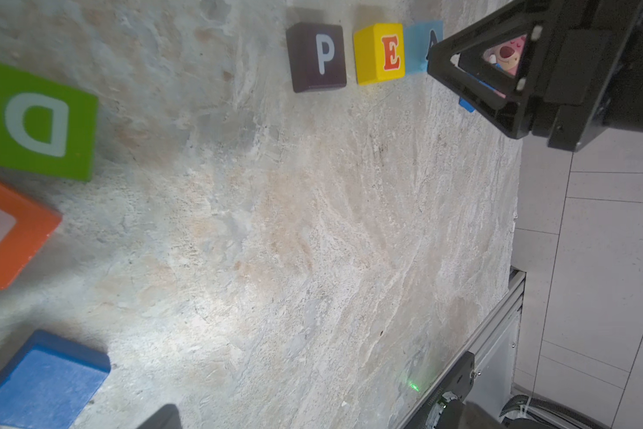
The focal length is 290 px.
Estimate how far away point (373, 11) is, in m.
0.190
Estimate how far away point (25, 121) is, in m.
0.094
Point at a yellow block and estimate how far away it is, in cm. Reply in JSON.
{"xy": [379, 40], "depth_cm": 17.4}
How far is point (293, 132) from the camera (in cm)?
17.3
